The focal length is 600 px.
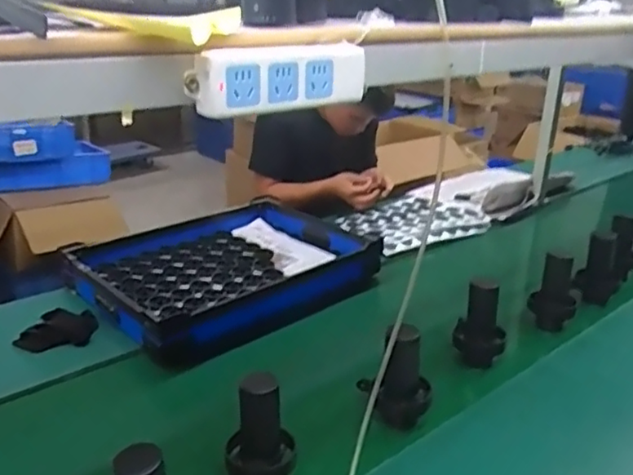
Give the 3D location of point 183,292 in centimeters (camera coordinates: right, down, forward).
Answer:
(-29.5, 12.3, 134.3)

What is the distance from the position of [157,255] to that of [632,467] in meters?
1.101

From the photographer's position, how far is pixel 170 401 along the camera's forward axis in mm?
1100

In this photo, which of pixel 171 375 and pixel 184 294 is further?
pixel 184 294

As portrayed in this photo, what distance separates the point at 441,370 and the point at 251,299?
1.300ft

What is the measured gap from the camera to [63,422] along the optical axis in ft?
3.380

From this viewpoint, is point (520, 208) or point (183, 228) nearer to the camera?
point (183, 228)

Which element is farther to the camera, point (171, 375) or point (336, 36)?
point (171, 375)

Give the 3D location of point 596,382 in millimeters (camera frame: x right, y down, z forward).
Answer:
(515, 266, 1109)

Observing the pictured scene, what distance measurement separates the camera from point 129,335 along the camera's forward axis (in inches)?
46.24

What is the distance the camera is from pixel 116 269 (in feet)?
4.514

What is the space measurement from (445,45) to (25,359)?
957 millimetres

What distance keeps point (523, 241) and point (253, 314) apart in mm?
1139

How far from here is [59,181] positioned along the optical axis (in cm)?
267.7

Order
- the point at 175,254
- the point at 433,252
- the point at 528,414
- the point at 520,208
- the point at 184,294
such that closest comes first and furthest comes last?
the point at 528,414 < the point at 184,294 < the point at 175,254 < the point at 433,252 < the point at 520,208

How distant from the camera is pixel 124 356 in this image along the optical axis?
1.123m

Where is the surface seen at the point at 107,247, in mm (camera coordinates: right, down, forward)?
(-505, 25, 1456)

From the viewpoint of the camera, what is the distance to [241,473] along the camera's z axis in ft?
2.724

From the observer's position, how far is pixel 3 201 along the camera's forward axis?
2.482 meters

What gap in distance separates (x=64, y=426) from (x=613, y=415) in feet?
3.067

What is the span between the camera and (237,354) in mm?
1164

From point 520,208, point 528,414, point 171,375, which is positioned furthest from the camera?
point 520,208

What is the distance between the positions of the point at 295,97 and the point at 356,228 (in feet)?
4.021
